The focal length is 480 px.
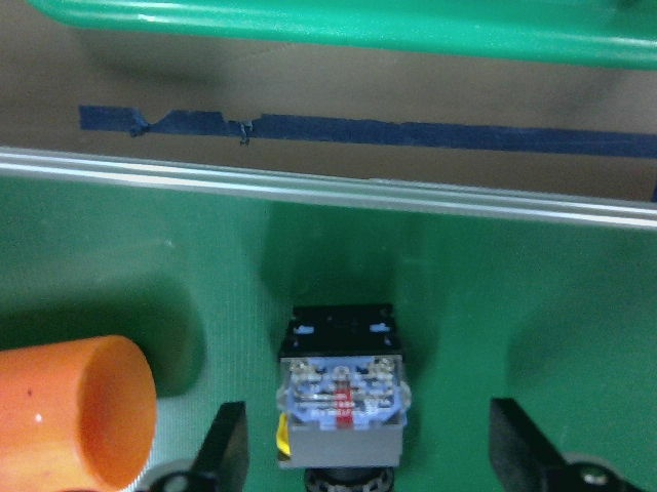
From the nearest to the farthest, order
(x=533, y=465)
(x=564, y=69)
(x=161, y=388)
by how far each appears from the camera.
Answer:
(x=533, y=465)
(x=161, y=388)
(x=564, y=69)

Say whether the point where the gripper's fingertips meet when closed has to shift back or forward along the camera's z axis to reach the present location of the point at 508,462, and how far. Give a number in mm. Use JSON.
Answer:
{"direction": "back", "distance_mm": 28}

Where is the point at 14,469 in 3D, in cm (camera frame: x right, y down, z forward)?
(-8.8, 6.2, 13.1)

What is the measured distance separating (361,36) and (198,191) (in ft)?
0.25

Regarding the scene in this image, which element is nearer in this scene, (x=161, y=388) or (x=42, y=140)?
(x=161, y=388)

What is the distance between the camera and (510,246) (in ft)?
0.47

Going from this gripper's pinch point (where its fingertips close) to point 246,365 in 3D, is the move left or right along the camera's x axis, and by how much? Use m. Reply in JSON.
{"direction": "left", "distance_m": 0.040}

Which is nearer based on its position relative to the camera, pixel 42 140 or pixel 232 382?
pixel 232 382

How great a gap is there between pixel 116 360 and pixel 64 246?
3.8 centimetres

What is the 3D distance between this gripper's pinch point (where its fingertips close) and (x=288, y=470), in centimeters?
4.1

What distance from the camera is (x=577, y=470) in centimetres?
10.6

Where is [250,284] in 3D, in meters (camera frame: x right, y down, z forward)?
(-0.025, 0.012, 0.149)

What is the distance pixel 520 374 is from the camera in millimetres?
160

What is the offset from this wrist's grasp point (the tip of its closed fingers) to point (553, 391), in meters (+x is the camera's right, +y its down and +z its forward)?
(0.064, -0.008, 0.002)

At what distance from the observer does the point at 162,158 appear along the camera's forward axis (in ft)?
0.67

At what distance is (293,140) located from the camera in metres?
0.20

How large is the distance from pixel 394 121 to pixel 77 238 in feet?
0.41

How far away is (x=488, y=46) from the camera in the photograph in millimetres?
161

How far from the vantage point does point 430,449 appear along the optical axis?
173 mm

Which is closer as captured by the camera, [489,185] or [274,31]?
[274,31]

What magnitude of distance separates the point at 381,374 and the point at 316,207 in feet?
0.17

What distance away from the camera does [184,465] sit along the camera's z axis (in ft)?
0.58

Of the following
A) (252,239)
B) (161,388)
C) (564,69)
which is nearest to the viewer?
(252,239)

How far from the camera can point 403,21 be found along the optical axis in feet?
0.52

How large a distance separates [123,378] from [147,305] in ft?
0.08

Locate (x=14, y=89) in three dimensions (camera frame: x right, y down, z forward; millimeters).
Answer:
(-129, -64, 194)

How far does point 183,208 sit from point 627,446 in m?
0.17
